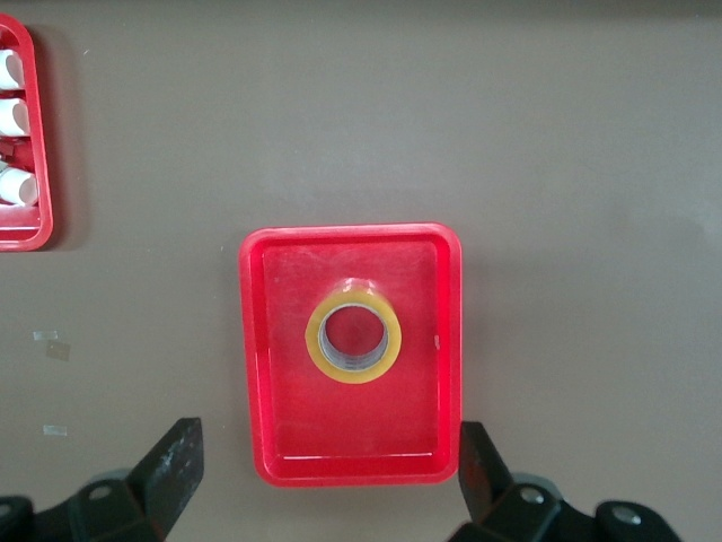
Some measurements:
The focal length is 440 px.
Is the tape @ (353, 335) less than 30 inches away from where the picture was taken?
Answer: yes
How far does the spot at (536, 80) lie from the point of view of this shot?
Answer: 20.6 inches
The spot at (161, 274) is how far from the camera?
Answer: 21.9 inches
distance from camera to the tray @ (256, 373)?
Answer: 21.6 inches
What's the depth to the spot at (260, 69)?
Answer: 20.6 inches
For this image, determine the depth of the spot at (337, 309).
Answer: 22.1 inches
need distance the tray @ (256, 373) to the tape @ (353, 335)
Answer: 5.1 inches
